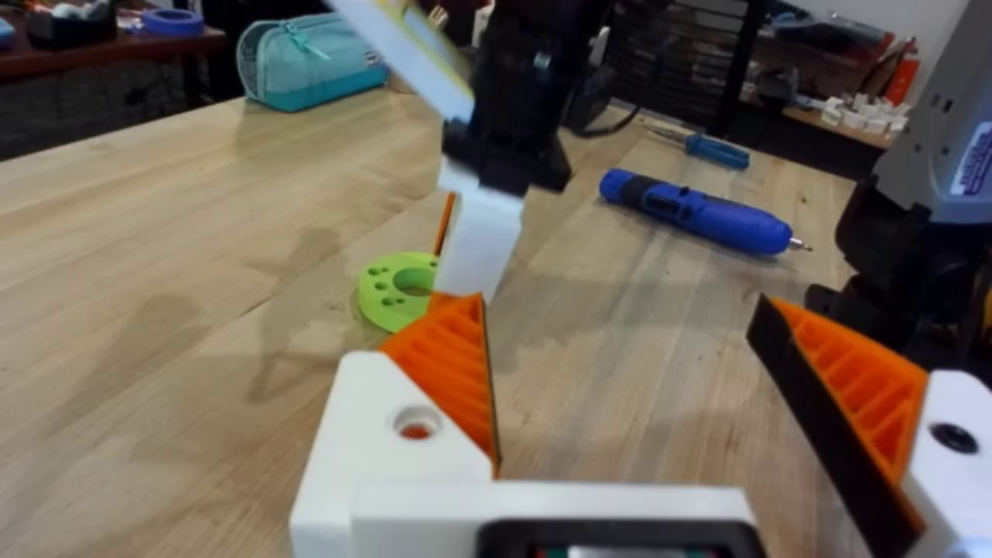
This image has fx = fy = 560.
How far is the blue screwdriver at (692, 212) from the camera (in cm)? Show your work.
Physical span ≈ 21.2 cm
Opposite edges: (599, 184), (792, 243)
Apparent span = sqrt((792 - 599)^2 + (243 - 184)^2) = 202 px
Depth = focal length * physical span / apparent span = 560 * 21.2 / 202 = 58.8 cm
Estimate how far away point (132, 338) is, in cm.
37.3
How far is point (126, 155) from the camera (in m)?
0.572
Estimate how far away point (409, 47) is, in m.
0.276
